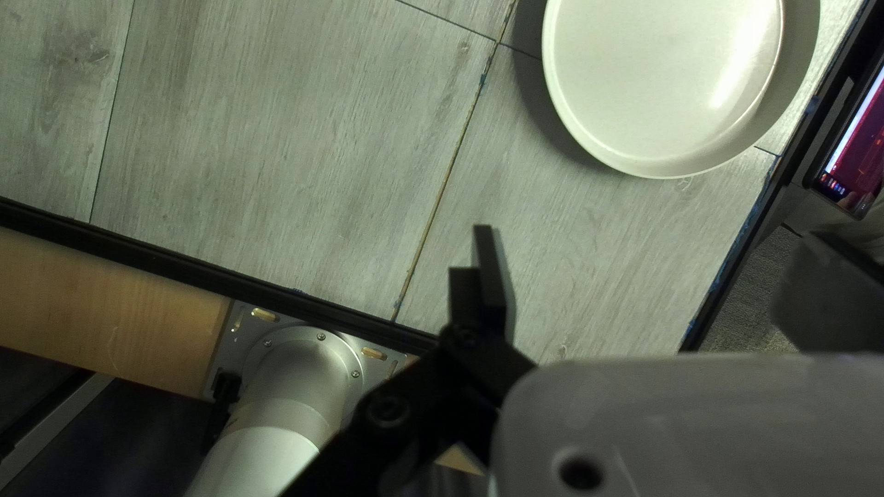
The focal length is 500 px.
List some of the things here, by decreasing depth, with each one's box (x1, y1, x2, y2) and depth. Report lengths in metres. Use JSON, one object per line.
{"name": "computer monitor", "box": [810, 64, 884, 219], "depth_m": 0.523}
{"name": "white round plate", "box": [542, 0, 819, 179], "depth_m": 0.468}

